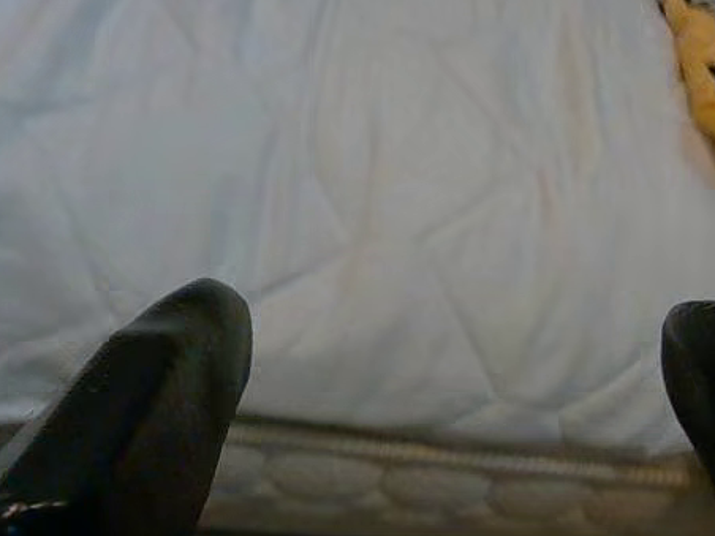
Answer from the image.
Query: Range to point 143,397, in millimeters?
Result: Depth: 67 mm.
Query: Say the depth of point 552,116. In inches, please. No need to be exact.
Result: About 14 in.
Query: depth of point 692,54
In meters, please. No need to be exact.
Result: It's 0.41 m away.
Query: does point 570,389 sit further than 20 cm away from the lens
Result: yes
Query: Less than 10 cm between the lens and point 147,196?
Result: no
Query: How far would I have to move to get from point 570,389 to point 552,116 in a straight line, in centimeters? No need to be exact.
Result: My estimate is 16 cm.
